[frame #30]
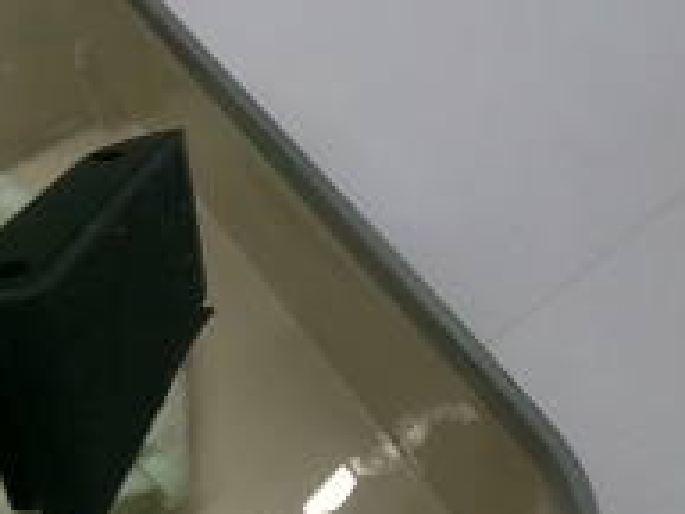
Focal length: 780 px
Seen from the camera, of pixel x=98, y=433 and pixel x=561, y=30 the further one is pixel x=561, y=30.
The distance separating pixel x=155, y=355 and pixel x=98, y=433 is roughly 1.4 cm.
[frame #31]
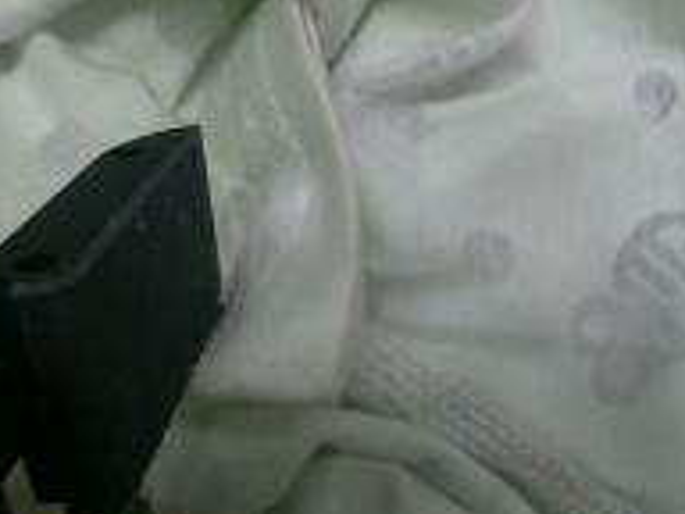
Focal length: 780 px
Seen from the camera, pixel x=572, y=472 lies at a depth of 10.5 cm.
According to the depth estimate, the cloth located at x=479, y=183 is 11.0 cm from the camera.
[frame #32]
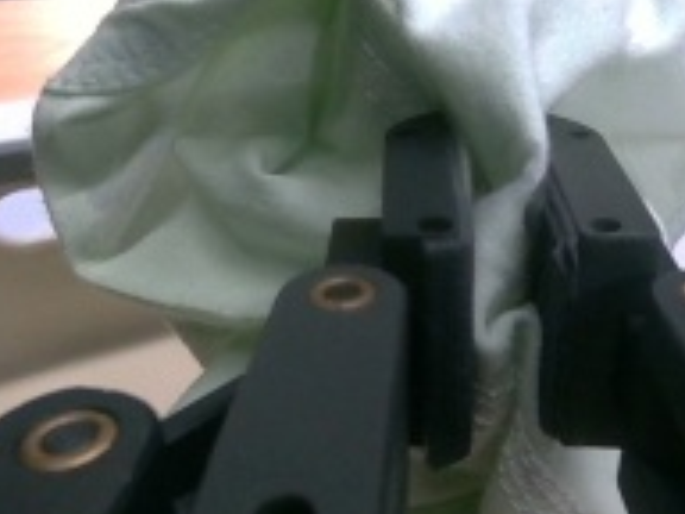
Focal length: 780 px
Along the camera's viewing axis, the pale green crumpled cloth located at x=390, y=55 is 10.7 cm out.
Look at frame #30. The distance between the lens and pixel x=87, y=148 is 30.9 cm.
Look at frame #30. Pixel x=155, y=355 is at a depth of 9.5 cm.
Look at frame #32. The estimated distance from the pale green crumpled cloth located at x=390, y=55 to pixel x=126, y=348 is 18.8 cm.
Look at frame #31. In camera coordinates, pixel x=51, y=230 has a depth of 8.1 cm.
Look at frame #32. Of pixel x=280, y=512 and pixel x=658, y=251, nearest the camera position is pixel x=280, y=512.
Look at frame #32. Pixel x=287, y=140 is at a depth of 11.8 cm.
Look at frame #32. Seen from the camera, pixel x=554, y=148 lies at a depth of 9.8 cm.
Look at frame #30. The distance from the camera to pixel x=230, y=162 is 23.9 cm.
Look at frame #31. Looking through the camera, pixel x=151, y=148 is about 9.5 cm away.
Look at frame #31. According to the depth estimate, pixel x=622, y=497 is 10.4 cm from the camera.
